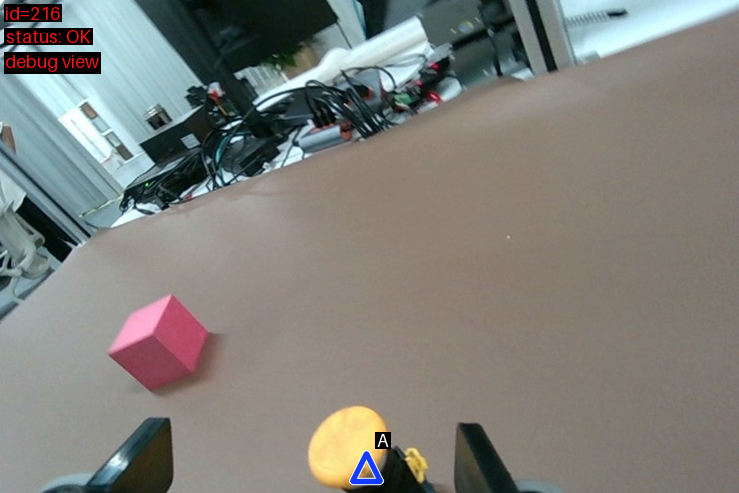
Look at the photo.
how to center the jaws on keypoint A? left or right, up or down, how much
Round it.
2cm right / 2cm down.
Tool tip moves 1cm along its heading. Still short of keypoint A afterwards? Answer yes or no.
Yes.
